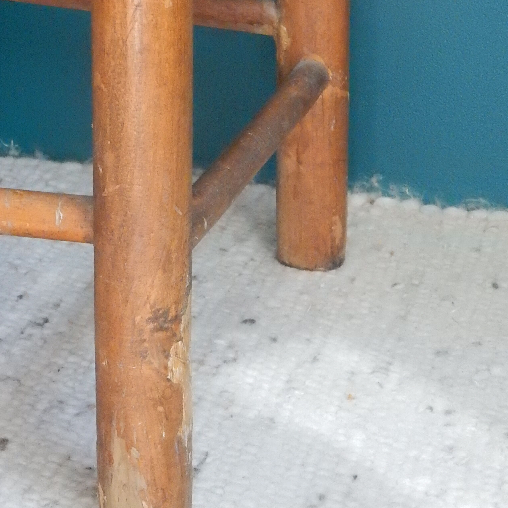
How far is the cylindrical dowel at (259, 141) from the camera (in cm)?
97.0
